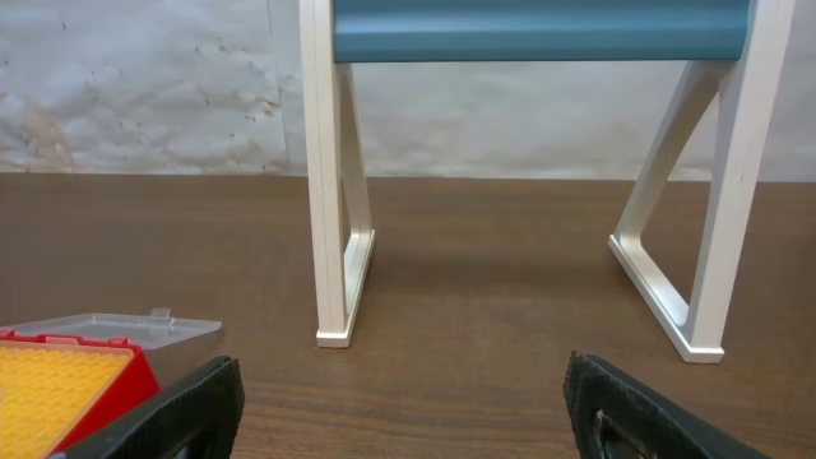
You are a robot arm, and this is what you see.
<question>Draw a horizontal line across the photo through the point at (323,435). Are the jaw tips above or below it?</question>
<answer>Above</answer>
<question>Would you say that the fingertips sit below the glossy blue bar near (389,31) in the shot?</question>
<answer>Yes</answer>
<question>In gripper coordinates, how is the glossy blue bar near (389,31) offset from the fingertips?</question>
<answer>Left by 0.015m, up by 0.060m, forward by 0.231m</answer>
